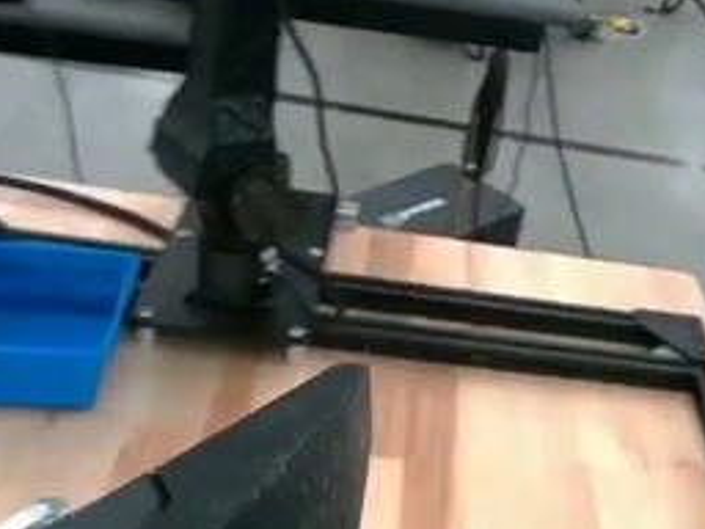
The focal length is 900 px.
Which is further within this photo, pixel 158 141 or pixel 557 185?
pixel 557 185

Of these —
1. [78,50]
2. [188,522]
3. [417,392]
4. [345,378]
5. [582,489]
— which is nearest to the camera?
[188,522]

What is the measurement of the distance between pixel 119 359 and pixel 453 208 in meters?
1.398

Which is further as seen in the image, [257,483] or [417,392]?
[417,392]

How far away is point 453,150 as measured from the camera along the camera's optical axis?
292.3 cm

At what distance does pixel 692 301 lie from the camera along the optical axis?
2.547 feet

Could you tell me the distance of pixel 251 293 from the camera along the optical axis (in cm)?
68.0

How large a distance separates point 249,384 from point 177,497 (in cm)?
58.1

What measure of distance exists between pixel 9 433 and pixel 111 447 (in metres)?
0.061

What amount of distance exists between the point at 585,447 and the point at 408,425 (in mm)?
127

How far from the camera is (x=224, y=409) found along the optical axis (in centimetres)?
62.6

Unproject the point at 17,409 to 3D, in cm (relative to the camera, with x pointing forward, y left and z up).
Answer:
(61.2, 20.6, -9.1)

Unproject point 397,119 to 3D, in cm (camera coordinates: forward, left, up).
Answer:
(304.8, -16.3, 49.0)

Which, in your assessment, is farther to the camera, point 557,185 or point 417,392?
point 557,185

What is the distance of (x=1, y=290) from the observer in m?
0.673

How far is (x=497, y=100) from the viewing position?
1494 millimetres

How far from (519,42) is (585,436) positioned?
564mm

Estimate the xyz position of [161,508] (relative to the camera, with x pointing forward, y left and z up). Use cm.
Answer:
(7.2, 1.4, -1.9)

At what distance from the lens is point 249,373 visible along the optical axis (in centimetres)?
66.0

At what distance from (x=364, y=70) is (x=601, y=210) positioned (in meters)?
1.128

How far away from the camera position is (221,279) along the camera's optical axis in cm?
67.2

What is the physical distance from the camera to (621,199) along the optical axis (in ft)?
9.093

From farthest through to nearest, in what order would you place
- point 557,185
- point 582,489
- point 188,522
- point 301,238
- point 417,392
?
point 557,185
point 301,238
point 417,392
point 582,489
point 188,522
